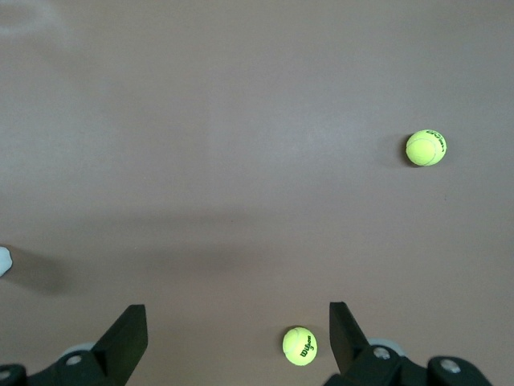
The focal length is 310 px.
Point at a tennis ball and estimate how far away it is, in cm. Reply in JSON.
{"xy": [427, 144], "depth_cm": 55.2}
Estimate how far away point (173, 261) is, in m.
0.643
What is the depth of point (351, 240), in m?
0.629
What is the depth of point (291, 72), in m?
0.600
